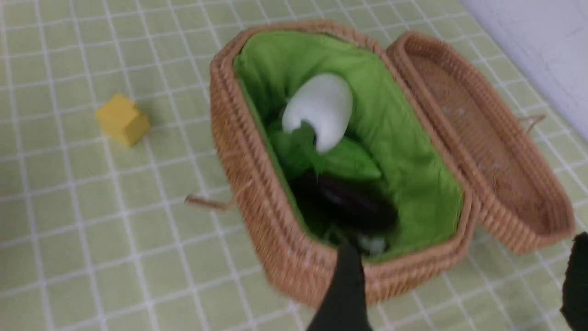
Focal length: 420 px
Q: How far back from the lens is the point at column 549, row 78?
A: About 64.2 cm
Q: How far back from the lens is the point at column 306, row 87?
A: About 42.0 cm
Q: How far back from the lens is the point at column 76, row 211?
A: About 42.0 cm
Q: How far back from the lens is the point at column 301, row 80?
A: About 45.7 cm
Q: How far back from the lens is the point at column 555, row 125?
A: About 60.8 cm
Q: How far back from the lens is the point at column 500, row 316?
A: About 42.9 cm
